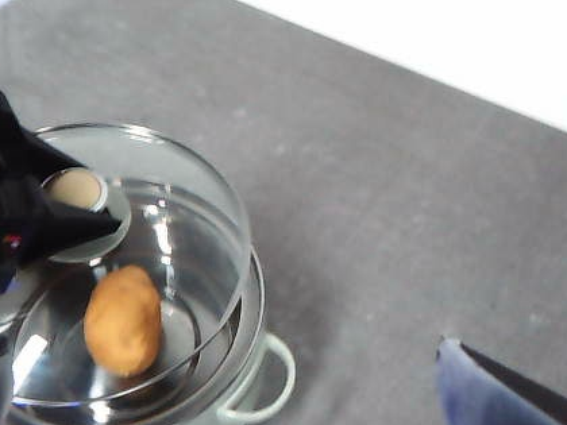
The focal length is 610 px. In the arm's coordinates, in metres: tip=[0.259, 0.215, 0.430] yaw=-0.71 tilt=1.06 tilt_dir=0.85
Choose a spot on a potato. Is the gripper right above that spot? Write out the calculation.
Potato: pixel (123, 319)
Where the gripper would land: below the picture
Error right in the picture ≈ -0.071 m
Error up in the picture ≈ 0.190 m
Picture right, in the arm's axes = (cos(yaw), sin(yaw)) = (cos(-0.71), sin(-0.71)) = (0.758, -0.652)
Picture up, in the arm's axes = (-sin(yaw), cos(yaw)) = (0.652, 0.758)
Move = error right * picture right + error up * picture up = -0.071 * (0.758, -0.652) + 0.190 * (0.652, 0.758) = (0.070, 0.190) m
Goal = tip + move = (0.259, 0.215) + (0.070, 0.190) = (0.329, 0.405) m
Distance to move = sqrt(0.070^2 + 0.190^2) = 0.202 m
Lined up (within 0.02 m)? 0.202 >= 0.02, so no
